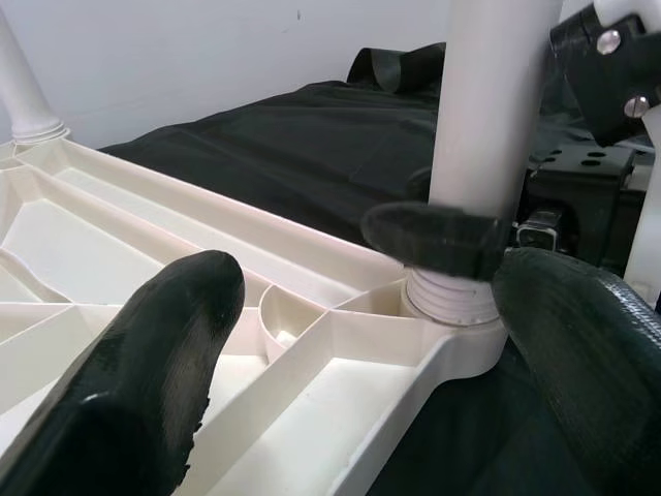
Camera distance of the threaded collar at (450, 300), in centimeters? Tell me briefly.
Along the camera's viewing axis, the threaded collar at (450, 300) is 18.6 cm out.
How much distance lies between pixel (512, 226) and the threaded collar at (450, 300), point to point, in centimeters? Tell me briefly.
Going straight from pixel (512, 226) to the threaded collar at (450, 300) covers 4.5 cm.
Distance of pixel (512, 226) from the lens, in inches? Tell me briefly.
Pixel (512, 226) lies at roughly 6.2 in from the camera.
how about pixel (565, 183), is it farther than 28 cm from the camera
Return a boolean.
false
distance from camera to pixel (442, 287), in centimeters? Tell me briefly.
Along the camera's viewing axis, pixel (442, 287) is 18.4 cm out.
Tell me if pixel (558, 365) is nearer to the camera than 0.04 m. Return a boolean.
false
